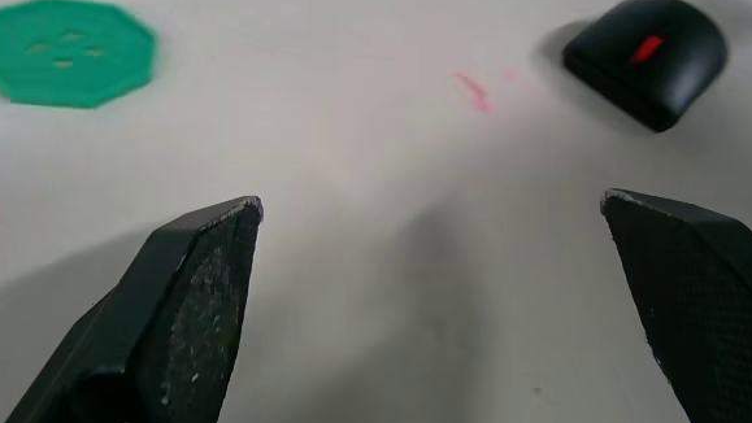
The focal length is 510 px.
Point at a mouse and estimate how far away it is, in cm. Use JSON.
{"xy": [653, 52], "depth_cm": 22.2}
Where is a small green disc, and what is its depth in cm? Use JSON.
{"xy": [44, 49], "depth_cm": 14.5}
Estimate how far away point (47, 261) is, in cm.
10.7
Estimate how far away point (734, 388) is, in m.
0.066
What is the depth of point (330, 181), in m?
0.146
